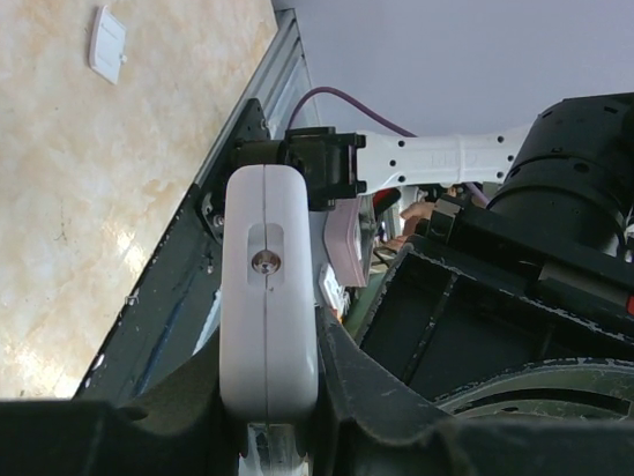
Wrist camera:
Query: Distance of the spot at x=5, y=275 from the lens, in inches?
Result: Around 11.7 in.
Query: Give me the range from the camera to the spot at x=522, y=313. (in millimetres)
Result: I'd say 189 mm.
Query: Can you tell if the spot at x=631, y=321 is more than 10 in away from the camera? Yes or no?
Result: No.
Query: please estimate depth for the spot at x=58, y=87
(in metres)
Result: Close to 0.335 m.
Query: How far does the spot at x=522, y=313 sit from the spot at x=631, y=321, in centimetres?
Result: I'd say 3.4 cm.
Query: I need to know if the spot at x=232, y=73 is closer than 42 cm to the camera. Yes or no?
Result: No.
